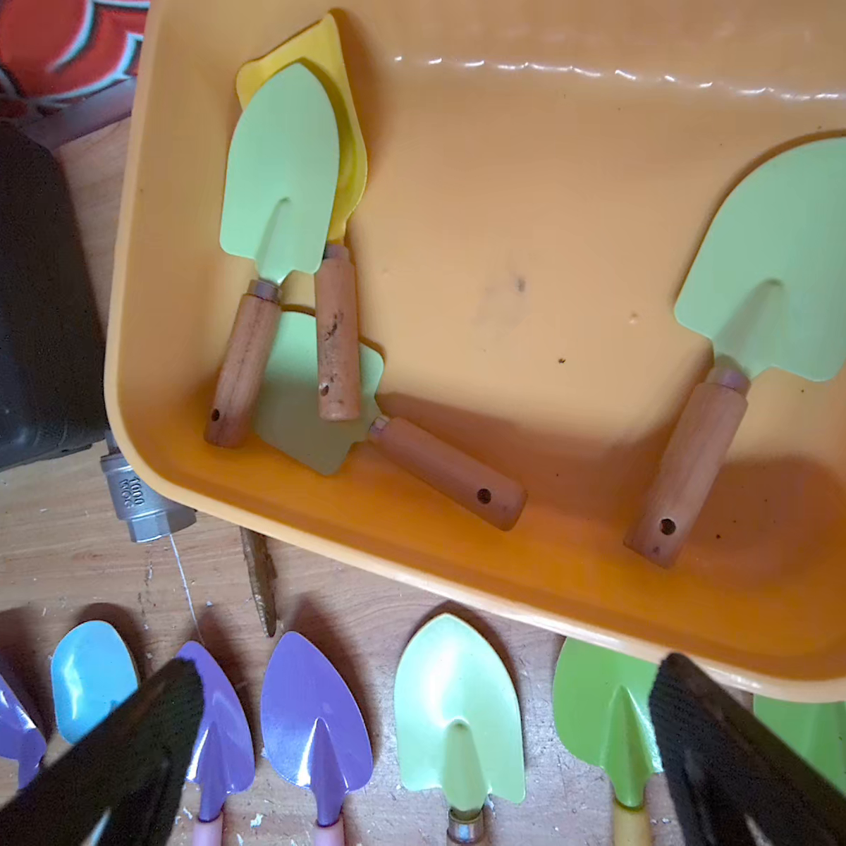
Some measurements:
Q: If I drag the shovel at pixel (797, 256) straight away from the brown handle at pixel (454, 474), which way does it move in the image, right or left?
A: right
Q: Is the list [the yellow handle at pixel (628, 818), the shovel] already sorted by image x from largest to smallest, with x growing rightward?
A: no
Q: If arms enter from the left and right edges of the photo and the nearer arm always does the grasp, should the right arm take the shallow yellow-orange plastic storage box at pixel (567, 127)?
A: yes
